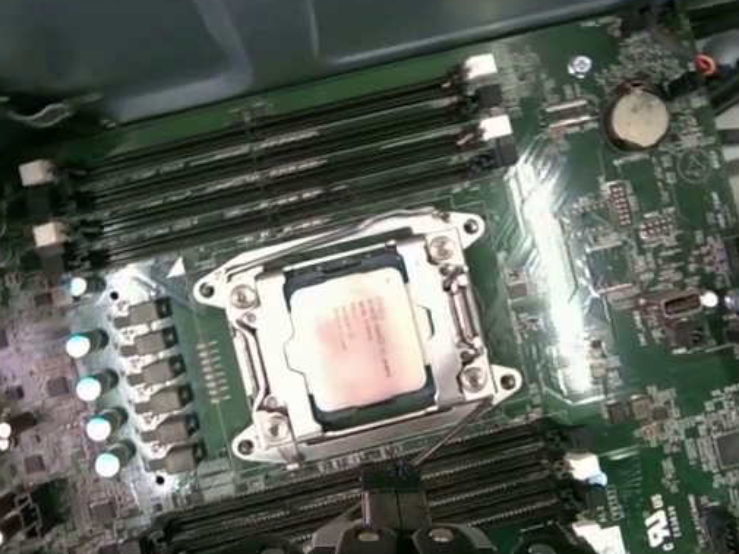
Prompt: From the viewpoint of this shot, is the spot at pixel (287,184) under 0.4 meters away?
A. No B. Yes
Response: B. Yes

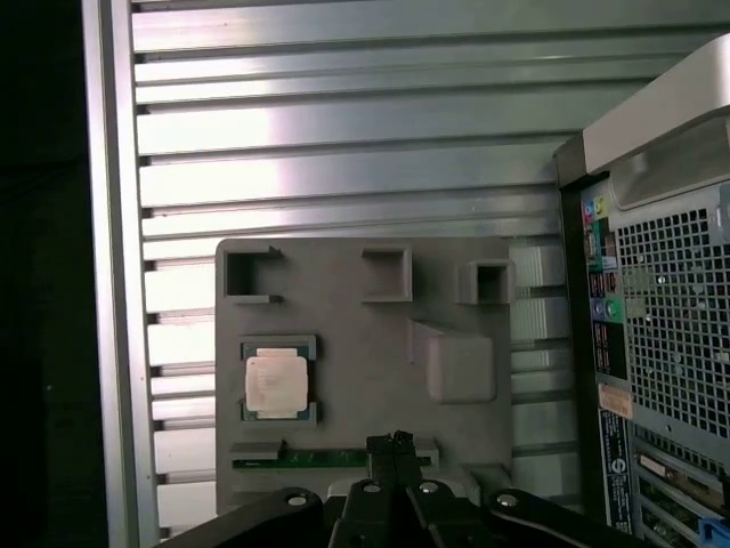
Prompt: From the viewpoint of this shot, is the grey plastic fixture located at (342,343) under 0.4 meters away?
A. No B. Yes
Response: B. Yes

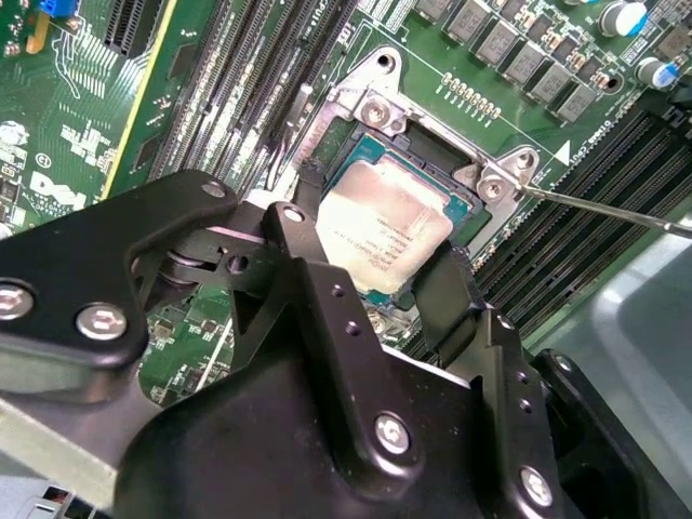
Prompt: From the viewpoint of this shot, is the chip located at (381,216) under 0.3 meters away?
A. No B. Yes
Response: B. Yes

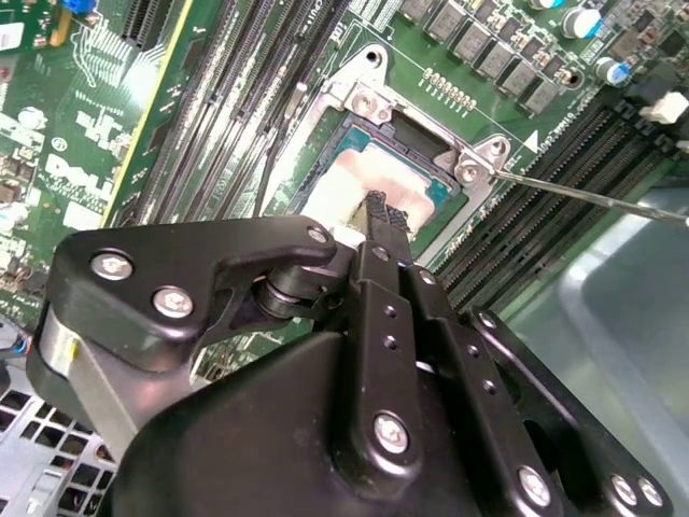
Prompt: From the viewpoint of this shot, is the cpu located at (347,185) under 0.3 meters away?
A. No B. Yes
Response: B. Yes

